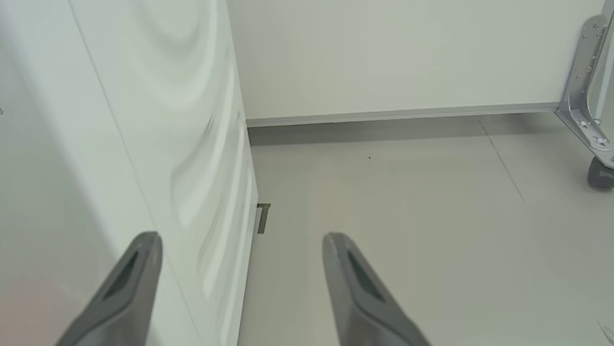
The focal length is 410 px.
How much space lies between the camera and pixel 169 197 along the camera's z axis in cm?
31.5

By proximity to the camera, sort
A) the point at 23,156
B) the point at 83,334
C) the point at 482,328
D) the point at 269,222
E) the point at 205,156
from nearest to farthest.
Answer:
1. the point at 83,334
2. the point at 23,156
3. the point at 205,156
4. the point at 482,328
5. the point at 269,222

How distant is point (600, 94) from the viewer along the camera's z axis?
2.912 ft

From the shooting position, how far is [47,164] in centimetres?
18.5

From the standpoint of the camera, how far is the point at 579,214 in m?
0.746

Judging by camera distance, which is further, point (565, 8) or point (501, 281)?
point (565, 8)

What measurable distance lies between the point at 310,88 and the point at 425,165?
27.1 cm

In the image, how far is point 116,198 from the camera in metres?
0.228

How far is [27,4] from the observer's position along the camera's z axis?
16.5 centimetres

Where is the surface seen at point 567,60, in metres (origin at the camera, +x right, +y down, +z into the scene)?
(0.444, -0.191, 0.843)

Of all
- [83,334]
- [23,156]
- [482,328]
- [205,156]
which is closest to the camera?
[83,334]

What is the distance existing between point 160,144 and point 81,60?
0.355 ft

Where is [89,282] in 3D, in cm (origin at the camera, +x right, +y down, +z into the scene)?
(-14.0, 6.8, 23.7)

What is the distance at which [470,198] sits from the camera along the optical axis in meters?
0.789

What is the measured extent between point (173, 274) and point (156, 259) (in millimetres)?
229

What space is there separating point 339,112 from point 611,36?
0.462m

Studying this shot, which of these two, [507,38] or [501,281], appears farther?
[507,38]

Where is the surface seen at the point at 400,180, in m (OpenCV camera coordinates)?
(0.171, 0.015, 0.848)

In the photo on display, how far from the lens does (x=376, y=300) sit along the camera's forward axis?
89mm

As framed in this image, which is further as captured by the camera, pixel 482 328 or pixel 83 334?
pixel 482 328

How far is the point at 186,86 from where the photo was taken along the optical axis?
389 mm

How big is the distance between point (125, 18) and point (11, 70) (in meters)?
0.116

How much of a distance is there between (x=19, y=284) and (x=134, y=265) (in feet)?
0.718
